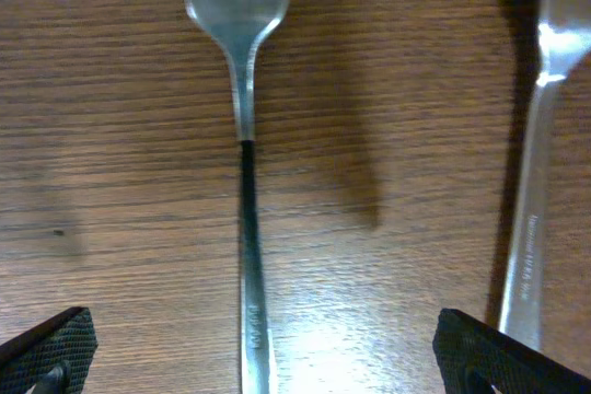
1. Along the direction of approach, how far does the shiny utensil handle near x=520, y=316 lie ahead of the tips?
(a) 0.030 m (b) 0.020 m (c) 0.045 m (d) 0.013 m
a
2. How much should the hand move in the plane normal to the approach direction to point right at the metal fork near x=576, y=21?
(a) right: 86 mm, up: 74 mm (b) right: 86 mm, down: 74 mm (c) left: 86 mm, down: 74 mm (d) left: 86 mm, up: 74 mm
a
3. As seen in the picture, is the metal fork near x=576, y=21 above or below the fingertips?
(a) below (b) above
b
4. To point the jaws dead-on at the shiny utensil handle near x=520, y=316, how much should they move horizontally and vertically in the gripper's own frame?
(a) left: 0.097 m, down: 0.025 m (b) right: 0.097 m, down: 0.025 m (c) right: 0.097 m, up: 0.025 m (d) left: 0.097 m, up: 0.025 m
b
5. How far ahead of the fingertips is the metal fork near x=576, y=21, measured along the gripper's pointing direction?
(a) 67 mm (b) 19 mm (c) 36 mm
c
